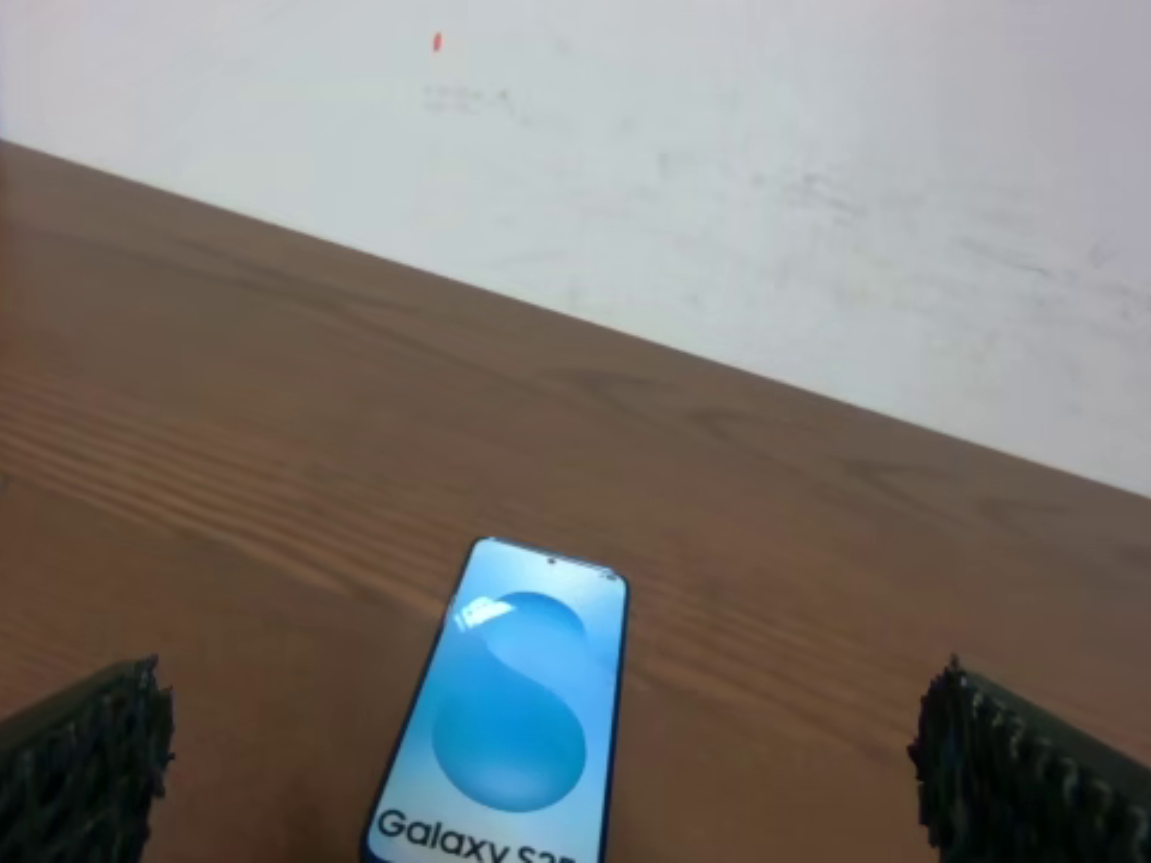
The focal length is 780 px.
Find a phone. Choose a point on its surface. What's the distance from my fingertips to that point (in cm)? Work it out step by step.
Where the fingertips would meet: at (542, 708), depth ~ 9.5 cm
Phone: at (499, 775), depth ~ 26.2 cm
Ahead = object depth - fingertip depth = 26.2 - 9.5 = 16.7 cm
Right of the fingertips ~ -1.6 cm
Down from the fingertips ~ 8.2 cm
Distance = sqrt(ahead**2 + right**2 + down**2) = sqrt(16.7**2 + (-1.6)**2 + 8.2**2) = 18.7 cm
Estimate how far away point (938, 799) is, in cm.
9.3
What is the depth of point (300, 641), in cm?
29.7
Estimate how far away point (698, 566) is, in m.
0.396
